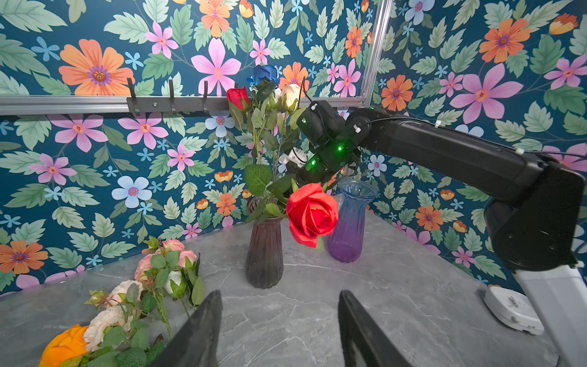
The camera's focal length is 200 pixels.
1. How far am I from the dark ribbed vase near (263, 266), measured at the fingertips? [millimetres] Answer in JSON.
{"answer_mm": 446}
